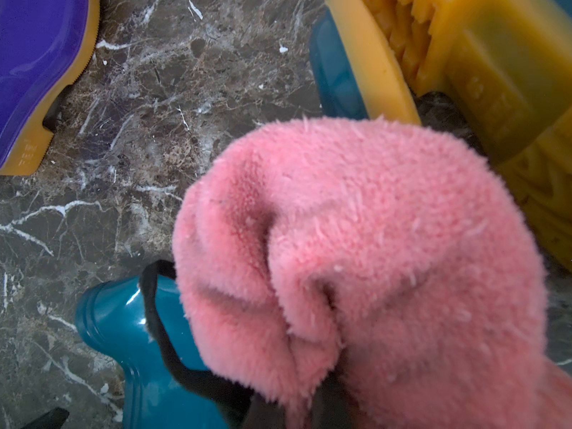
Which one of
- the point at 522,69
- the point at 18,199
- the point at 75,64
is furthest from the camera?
the point at 18,199

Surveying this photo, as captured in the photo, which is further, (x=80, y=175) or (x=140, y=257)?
(x=80, y=175)

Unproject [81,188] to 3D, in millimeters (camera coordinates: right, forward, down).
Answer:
(-216, 266, -25)

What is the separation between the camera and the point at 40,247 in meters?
0.285

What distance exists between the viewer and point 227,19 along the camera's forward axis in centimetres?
21.1

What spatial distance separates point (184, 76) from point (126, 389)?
263 millimetres

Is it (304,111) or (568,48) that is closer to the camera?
(568,48)

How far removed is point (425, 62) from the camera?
0.128 m

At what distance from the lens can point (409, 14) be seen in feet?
0.400

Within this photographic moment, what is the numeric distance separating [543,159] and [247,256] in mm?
118

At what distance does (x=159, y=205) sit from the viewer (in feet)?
0.741

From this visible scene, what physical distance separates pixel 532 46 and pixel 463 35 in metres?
0.030

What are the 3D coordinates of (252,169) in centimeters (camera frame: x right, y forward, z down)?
(-1.0, 7.4, -1.3)

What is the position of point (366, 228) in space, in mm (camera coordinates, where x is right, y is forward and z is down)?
(21, 62, 3)

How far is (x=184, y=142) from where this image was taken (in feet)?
0.721

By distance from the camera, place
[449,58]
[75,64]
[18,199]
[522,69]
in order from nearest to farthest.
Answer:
1. [522,69]
2. [449,58]
3. [75,64]
4. [18,199]

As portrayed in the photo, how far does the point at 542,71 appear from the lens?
81 millimetres

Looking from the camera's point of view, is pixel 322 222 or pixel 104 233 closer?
pixel 322 222

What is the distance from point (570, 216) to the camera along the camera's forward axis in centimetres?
8.9

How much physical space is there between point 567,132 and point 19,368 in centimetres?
48.1

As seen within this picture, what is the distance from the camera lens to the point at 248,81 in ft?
0.654

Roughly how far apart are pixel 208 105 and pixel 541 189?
0.737 ft

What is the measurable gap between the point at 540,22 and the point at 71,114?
0.388 metres
